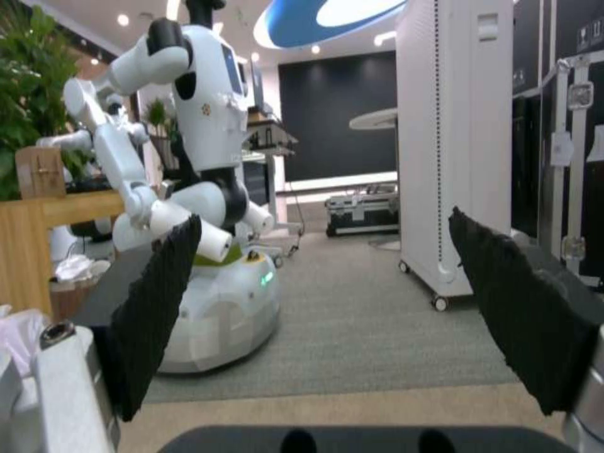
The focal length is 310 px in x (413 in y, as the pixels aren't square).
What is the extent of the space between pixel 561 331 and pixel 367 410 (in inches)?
31.46

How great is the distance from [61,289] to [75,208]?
0.325m

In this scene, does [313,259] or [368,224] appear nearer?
[313,259]

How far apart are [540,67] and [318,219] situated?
2133 millimetres

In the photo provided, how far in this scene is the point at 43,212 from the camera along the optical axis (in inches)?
46.99

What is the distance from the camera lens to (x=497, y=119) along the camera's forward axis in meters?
1.178

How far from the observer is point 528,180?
1.706 metres

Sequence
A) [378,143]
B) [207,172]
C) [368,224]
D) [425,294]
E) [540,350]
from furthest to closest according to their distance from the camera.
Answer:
[378,143], [368,224], [425,294], [207,172], [540,350]

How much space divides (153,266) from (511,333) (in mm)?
108

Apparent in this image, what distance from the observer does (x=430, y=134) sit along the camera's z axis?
1.296m

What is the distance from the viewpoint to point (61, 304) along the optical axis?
1.098 meters

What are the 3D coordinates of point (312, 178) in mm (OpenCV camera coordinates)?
(160, -629, 5297)

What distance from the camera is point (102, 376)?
7.0 cm

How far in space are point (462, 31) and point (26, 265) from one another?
185.8 cm

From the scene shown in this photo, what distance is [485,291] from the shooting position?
10.3 cm

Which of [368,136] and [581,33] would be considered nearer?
[581,33]

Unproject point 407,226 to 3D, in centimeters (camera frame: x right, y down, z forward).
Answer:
(56.0, -0.3, 164.2)

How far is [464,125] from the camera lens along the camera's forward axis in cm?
118.3

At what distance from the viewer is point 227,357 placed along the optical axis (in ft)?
3.275

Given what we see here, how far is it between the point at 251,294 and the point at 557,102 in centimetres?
141.2

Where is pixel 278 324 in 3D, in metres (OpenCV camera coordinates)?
(-0.105, 0.309, 1.294)

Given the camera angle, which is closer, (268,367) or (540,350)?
(540,350)

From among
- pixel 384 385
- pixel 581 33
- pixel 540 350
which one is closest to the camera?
pixel 540 350
